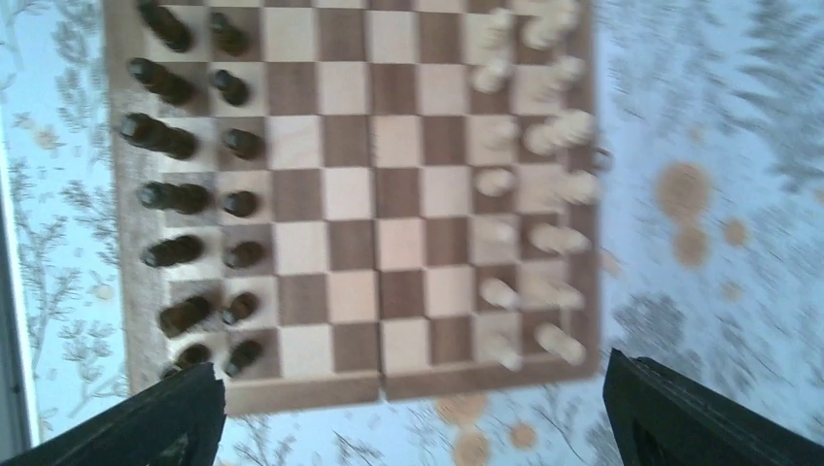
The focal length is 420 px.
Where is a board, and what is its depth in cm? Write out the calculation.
Position in the image: (370, 116)
Endpoints: (119, 208), (533, 196)
Span in the image = √((533 - 119)² + (208 - 196)²) = 414 px
Real span ≈ 24.3 cm
Depth = focal length · real span / span in the image = 420 · 24.3 / 414 = 24.7 cm
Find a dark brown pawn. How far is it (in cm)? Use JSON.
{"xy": [247, 351], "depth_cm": 24.0}
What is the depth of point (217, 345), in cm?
24.2
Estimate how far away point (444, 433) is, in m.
0.289
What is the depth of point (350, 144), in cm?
24.6
